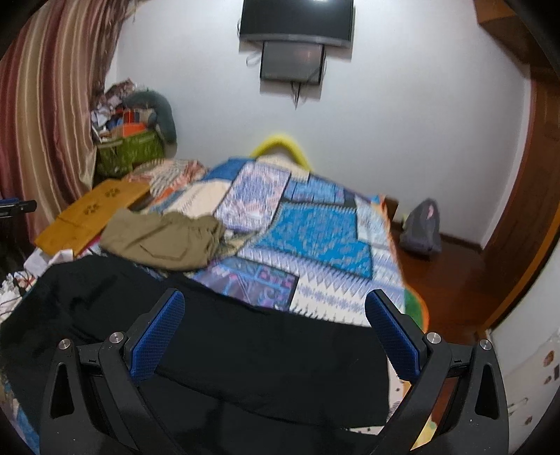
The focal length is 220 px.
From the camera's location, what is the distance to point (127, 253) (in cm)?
41.7

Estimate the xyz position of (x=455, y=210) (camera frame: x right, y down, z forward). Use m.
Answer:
(1.579, -0.195, 1.378)

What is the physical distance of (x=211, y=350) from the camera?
0.779 feet

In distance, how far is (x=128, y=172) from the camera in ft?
4.226

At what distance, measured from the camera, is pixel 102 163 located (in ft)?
4.114

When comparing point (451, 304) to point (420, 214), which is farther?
point (420, 214)

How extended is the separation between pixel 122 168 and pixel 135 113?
0.446 m

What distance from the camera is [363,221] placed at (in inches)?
22.51

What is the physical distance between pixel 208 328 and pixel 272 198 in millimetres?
468

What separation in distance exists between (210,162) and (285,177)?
3.644 ft

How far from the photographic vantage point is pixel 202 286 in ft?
1.092

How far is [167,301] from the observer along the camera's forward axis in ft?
0.313

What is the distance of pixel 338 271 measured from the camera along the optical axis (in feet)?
1.356

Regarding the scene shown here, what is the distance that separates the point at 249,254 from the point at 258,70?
4.487 ft

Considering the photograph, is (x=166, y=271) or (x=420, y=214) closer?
(x=166, y=271)

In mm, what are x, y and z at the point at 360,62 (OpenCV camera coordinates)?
(558, -1098, 988)

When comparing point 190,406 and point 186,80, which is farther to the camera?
point 186,80
